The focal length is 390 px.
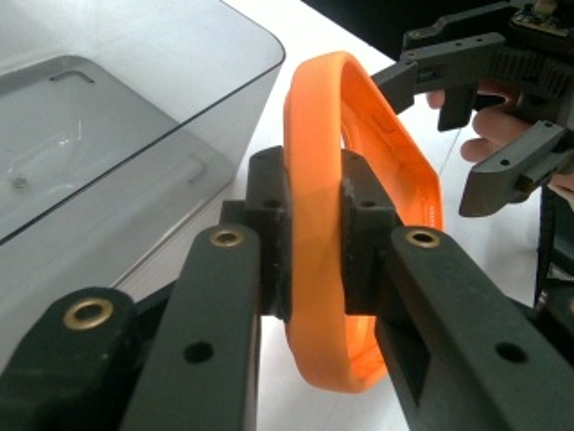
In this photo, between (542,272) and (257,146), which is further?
(542,272)

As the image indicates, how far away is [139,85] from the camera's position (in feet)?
0.957

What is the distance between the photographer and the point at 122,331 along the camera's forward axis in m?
0.055

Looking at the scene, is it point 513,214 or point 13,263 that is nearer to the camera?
point 13,263

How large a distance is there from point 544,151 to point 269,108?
23.0cm

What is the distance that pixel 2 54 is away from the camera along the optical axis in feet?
0.868

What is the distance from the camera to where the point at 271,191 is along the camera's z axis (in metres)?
0.091

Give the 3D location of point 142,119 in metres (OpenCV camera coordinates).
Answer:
(-0.104, -0.069, 0.275)

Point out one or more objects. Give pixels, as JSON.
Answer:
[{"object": "clear bin", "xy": [31, 135]}]

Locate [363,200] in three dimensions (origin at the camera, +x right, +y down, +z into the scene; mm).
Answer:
(17, -3, 85)

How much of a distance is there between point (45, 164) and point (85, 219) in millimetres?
129

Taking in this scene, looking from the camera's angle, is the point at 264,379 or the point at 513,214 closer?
the point at 264,379

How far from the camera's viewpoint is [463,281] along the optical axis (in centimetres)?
6.4

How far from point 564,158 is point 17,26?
1.184ft

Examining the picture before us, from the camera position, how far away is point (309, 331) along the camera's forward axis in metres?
0.087

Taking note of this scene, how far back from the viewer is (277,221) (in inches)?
3.31

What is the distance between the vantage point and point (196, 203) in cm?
24.0

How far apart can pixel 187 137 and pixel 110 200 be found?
4.0cm
